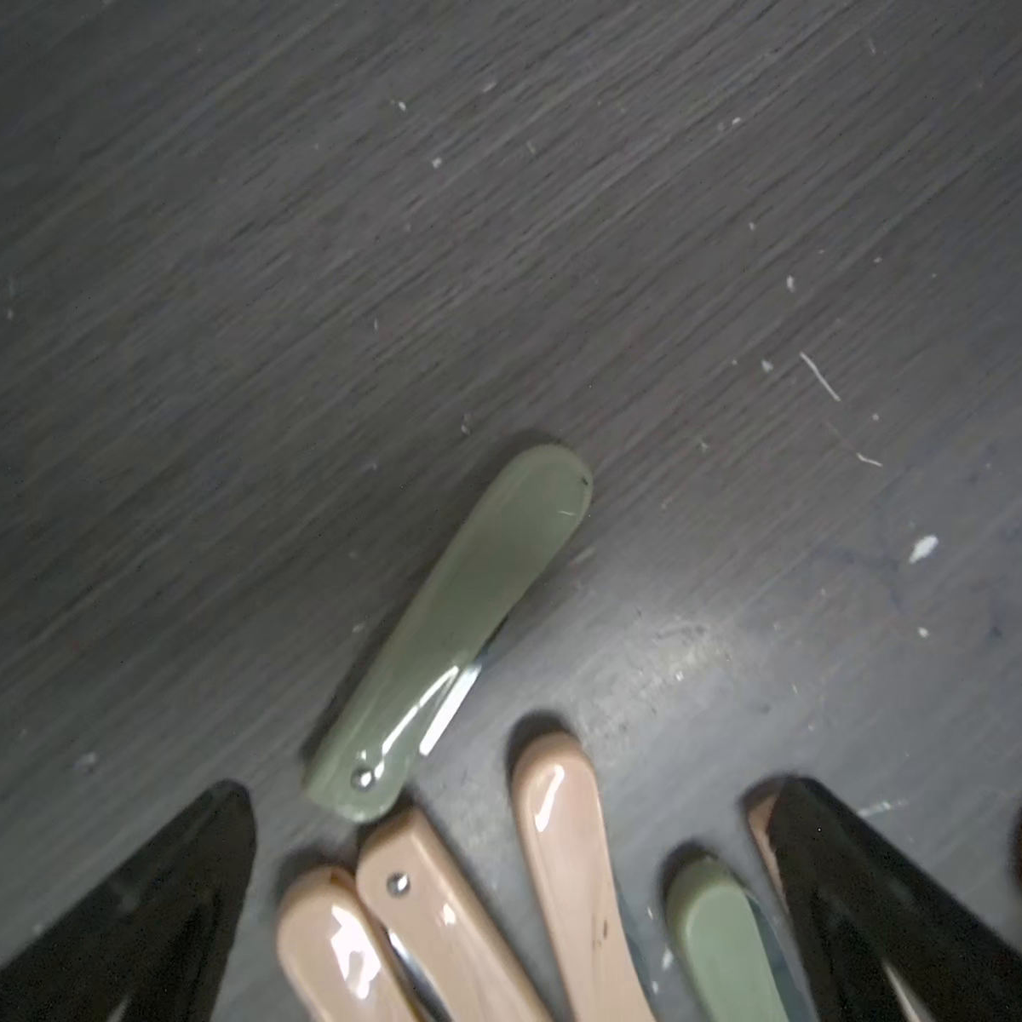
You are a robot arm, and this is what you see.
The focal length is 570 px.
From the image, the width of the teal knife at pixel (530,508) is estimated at 0.021 m.
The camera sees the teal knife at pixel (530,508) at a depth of 0.141 m.
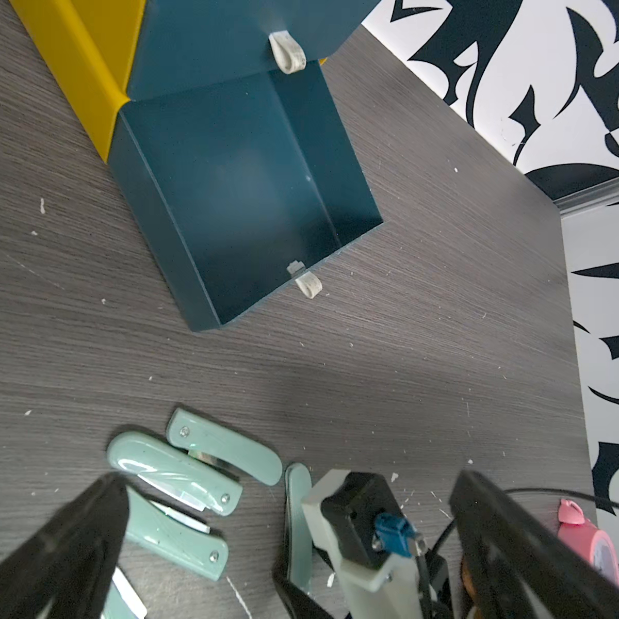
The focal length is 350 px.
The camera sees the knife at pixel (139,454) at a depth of 0.222 m.
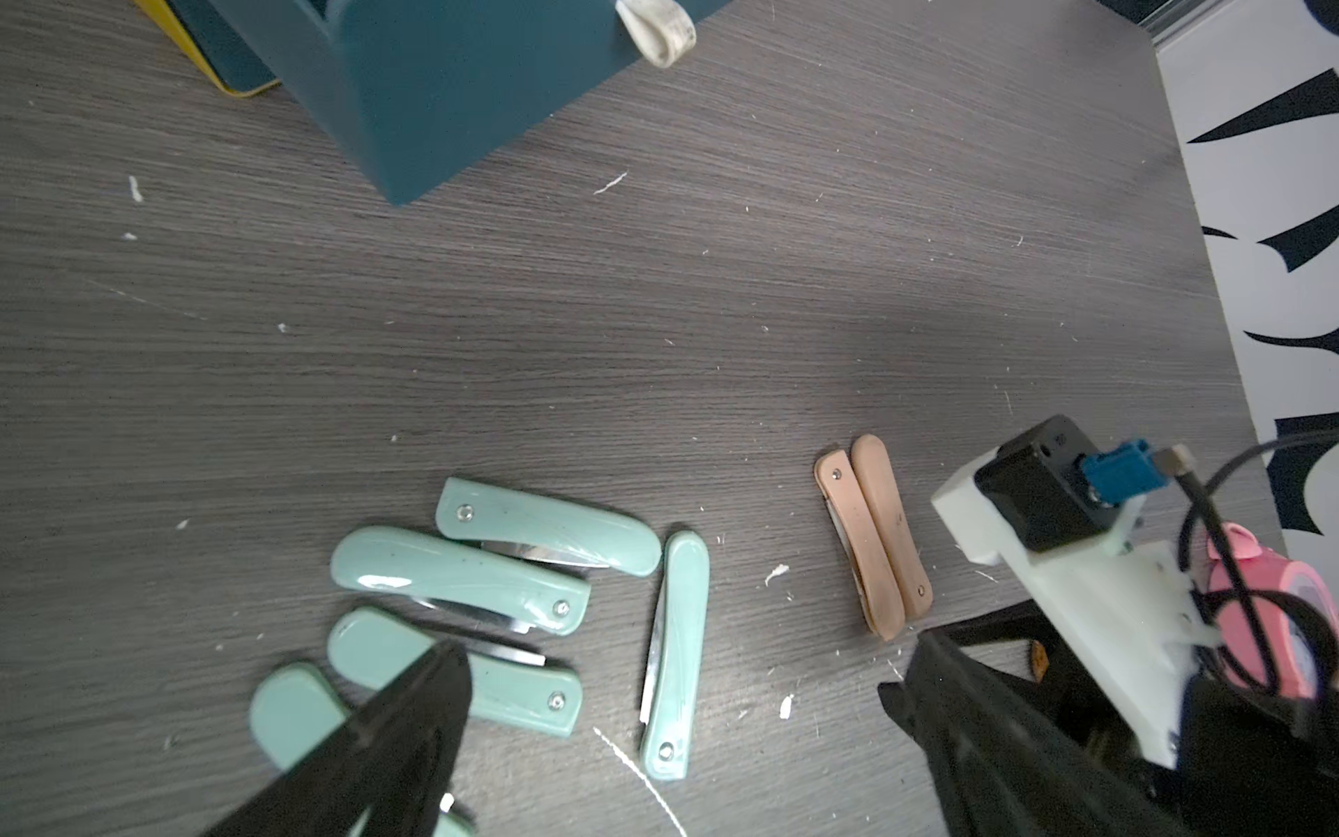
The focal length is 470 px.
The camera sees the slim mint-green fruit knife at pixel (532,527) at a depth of 0.200 m.
